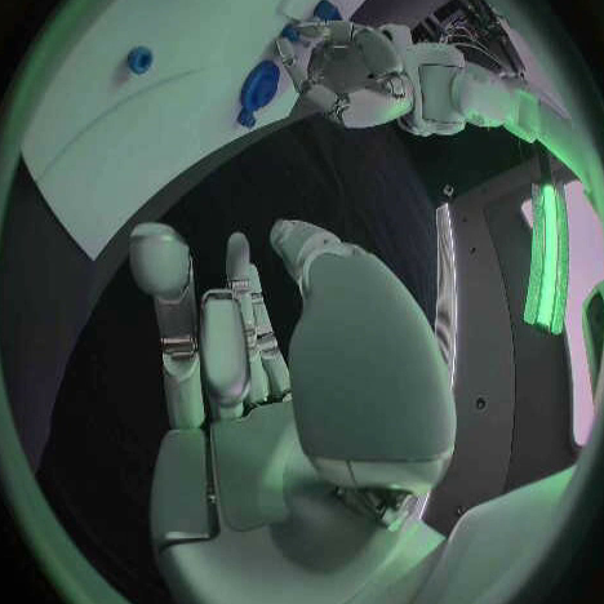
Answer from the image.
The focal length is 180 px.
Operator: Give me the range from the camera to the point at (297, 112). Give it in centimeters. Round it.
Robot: Close to 34 cm.
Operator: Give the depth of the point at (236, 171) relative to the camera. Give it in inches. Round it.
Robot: Roughly 10 in from the viewpoint.
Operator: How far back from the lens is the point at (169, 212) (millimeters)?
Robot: The camera is 189 mm from the point at (169, 212).
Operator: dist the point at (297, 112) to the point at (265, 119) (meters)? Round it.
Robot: Roughly 0.18 m.
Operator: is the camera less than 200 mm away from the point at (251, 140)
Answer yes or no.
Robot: no
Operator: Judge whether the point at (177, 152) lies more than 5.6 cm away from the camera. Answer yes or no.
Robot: yes
